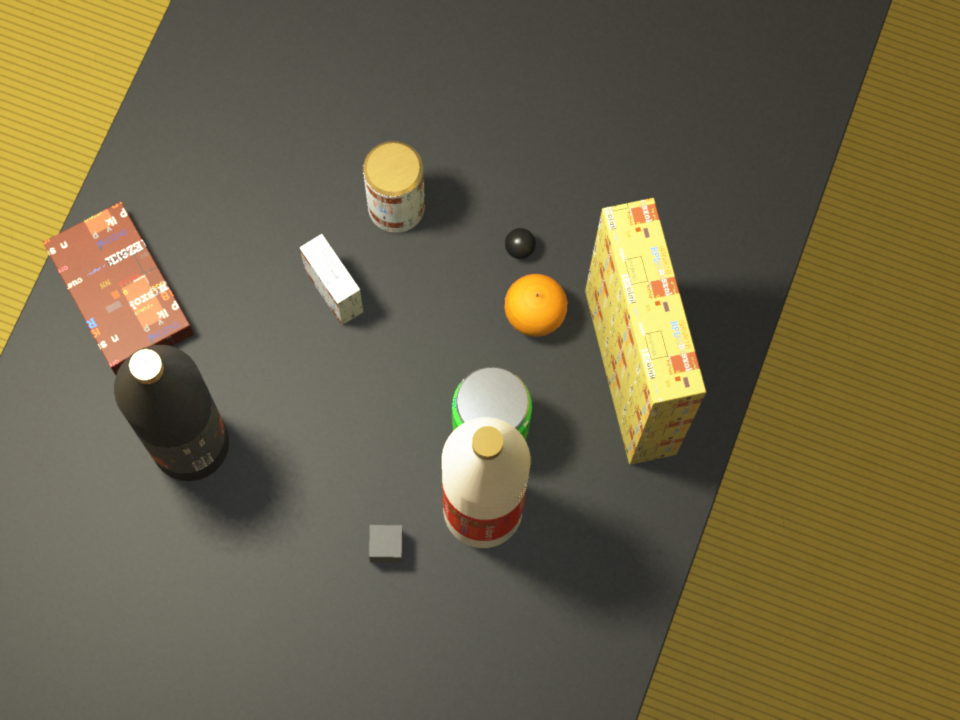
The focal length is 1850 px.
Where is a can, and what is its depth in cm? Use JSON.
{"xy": [394, 186], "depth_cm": 203.2}
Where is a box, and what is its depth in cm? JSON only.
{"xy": [331, 279], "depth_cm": 204.3}
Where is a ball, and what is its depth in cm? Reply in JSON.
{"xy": [520, 243], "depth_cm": 210.7}
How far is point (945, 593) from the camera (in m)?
2.897
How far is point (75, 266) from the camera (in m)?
2.090
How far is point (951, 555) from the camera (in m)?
2.915
